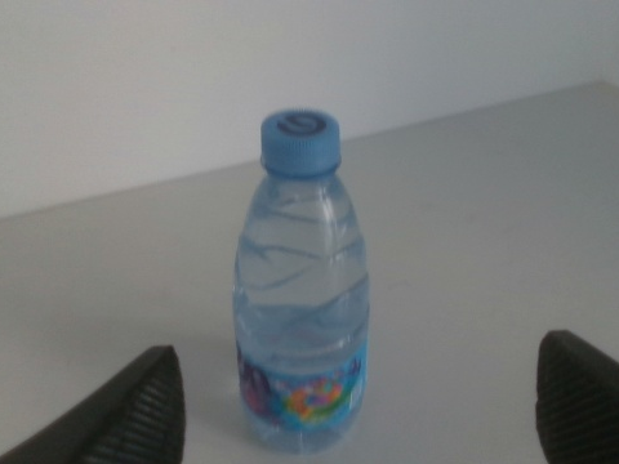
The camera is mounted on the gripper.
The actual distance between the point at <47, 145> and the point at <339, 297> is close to 32.0 cm.
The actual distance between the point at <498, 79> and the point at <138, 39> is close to 38.5 cm.
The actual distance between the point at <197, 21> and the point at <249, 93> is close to 7.6 cm.
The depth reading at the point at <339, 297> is 26.3 cm.
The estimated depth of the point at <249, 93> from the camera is 52.3 cm.
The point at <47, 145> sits 47.5 cm from the camera.
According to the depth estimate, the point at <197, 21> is 47.3 cm from the camera.
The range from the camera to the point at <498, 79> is 63.8 cm.
